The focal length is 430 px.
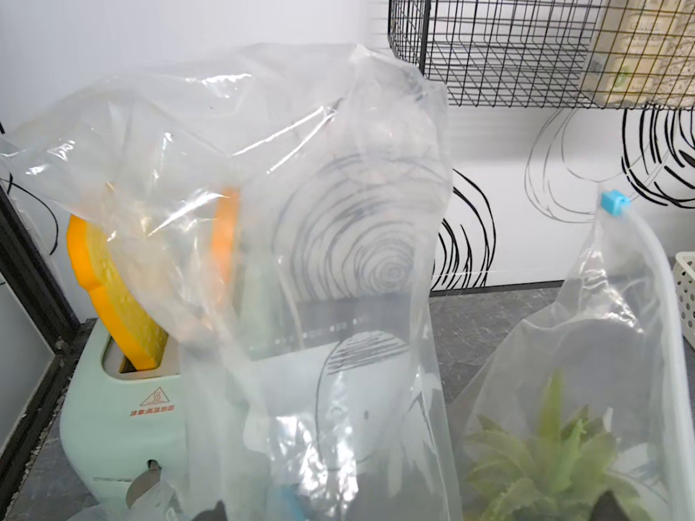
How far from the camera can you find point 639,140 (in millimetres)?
526

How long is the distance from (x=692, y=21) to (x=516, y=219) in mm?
320

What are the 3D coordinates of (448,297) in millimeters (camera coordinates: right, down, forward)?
(147, 50, 595)

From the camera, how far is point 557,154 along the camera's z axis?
20.94 inches

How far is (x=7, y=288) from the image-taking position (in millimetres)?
543

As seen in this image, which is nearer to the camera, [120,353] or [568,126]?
[120,353]

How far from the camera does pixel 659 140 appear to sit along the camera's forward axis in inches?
20.74

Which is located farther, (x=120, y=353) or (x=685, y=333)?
(x=685, y=333)

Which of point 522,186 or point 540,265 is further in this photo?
point 540,265

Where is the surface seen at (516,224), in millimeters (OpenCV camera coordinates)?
(242, -46, 588)

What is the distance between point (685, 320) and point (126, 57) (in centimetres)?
69.7

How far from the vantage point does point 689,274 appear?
483 millimetres

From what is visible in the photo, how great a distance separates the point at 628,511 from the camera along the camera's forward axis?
0.563 feet

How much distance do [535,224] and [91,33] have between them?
1.776 ft

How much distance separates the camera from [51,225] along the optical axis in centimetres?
54.6

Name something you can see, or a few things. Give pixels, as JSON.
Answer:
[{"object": "pineapple", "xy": [534, 495]}, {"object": "blue slider", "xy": [614, 203]}]

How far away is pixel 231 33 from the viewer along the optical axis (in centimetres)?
43.7

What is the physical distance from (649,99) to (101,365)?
0.44 m
